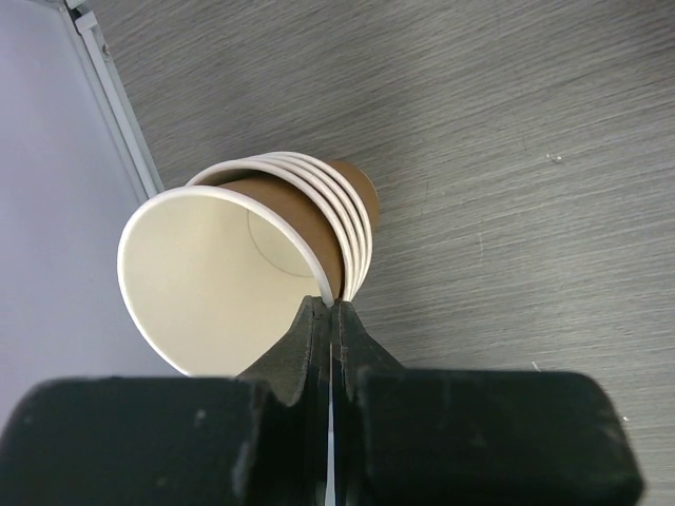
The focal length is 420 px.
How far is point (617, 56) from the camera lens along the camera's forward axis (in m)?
0.223

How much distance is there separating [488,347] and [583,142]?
148mm

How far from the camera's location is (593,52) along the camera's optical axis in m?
0.225

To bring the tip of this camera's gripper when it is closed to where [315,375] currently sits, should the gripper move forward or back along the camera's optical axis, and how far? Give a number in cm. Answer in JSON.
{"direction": "back", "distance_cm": 7.0}

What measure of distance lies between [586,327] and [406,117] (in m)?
0.182

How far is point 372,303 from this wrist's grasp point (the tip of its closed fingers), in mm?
166

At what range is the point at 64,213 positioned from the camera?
0.327 m

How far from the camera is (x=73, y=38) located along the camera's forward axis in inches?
13.94

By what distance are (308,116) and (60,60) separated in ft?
0.781

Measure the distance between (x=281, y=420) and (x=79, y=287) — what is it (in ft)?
1.139

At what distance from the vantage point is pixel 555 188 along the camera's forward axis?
0.826 feet

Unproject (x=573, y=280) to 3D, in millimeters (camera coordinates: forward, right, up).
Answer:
(266, 152, -17)

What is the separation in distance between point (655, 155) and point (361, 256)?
7.20 inches

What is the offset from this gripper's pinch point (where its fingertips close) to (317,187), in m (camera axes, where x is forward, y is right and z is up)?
(0.019, -0.005, 0.046)

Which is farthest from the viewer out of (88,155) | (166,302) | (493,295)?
(88,155)

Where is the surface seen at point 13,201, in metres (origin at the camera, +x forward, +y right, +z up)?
(0.293, -0.233, 0.038)

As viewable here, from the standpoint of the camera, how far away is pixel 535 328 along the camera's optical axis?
282mm

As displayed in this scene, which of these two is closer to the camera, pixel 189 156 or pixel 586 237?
pixel 586 237

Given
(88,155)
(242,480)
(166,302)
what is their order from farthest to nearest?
(88,155)
(166,302)
(242,480)

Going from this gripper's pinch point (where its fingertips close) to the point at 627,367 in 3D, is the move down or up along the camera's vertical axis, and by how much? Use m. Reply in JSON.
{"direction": "down", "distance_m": 0.056}

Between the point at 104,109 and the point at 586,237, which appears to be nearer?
the point at 586,237

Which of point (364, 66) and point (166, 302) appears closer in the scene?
point (166, 302)

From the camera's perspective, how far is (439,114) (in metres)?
0.258

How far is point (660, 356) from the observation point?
264mm

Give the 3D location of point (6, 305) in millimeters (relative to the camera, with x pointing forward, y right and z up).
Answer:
(276, -223, -34)

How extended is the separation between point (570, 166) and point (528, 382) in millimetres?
253

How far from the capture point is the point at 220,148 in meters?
0.309
